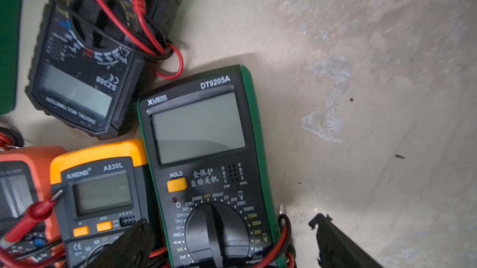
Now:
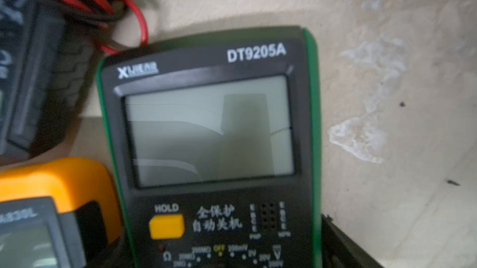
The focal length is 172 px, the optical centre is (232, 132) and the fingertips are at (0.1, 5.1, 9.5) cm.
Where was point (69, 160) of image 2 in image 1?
[136, 139]
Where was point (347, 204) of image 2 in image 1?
[319, 174]
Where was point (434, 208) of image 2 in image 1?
[387, 177]
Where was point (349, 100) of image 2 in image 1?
[313, 98]
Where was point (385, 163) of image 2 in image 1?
[344, 142]
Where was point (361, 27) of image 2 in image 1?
[316, 51]
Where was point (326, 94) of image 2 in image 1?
[296, 95]
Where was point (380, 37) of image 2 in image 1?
[330, 56]
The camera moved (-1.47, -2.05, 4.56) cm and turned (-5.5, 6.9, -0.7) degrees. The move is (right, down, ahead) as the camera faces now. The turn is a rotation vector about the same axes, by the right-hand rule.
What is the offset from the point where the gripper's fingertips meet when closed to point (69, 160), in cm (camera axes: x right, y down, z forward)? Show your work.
Same point in image 1: (136, 139)
Lens distortion: small
Corrected for the turn = (136, 139) rotated by (5.5, -6.9, 0.7) degrees = (107, 121)
Shift in y = 121 - 160 = -39 px
Pixels from centre = 121 - 132 = -11 px
Depth = (focal length * move down - pixels from centre * move ahead) / shift = (172 * (-2.05) - (-11) * 4.56) / (-39) = (-352.6 - (-50.16)) / (-39) = -302.44 / (-39) = 7.8 cm
Right of the camera = (x - centre x) * depth / focal length = (69 - 232) * 7.8 / 172 = -7.4 cm
Down from the camera = (y - centre y) * depth / focal length = (160 - 132) * 7.8 / 172 = 1.3 cm
From the fingertips = (right, down, depth) - fingertips = (-7.4, 1.3, 7.8) - (0.1, 5.1, 9.5) = (-7.5, -3.8, -1.7) cm
Would closing now pinch that exact spot? no
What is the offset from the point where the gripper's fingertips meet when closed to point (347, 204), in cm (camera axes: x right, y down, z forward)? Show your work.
Same point in image 1: (319, 174)
Lens distortion: small
Corrected for the turn = (319, 174) rotated by (5.5, -6.9, 0.7) degrees = (293, 156)
Shift in x = 293 - 347 = -54 px
Pixels from centre = 293 - 232 = 61 px
Depth = (focal length * move right - pixels from centre * move ahead) / shift = (172 * (-1.47) - 61 * 4.56) / (-54) = (-252.84 - 278.16) / (-54) = -531 / (-54) = 9.8 cm
Right of the camera: about 6.6 cm
Down from the camera: about 3.9 cm
From the fingertips = (right, down, depth) - fingertips = (6.6, 3.9, 9.8) - (0.1, 5.1, 9.5) = (6.5, -1.2, 0.3) cm
Would closing now pinch that exact spot? no
